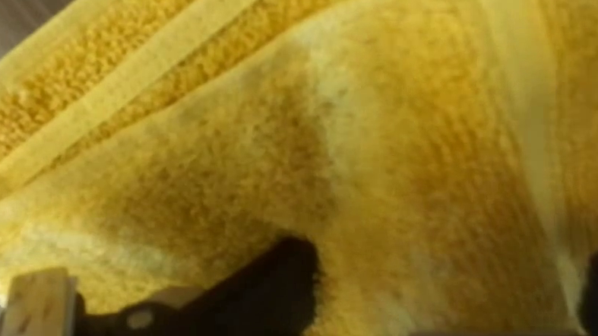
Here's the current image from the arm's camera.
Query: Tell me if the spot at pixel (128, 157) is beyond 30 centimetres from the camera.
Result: No
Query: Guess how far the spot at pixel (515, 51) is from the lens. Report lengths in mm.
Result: 116 millimetres
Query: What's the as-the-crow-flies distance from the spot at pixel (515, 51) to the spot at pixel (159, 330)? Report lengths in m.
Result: 0.090 metres
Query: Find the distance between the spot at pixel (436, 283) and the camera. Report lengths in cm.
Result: 13.9 centimetres
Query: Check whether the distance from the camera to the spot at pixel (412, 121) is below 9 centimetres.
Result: No
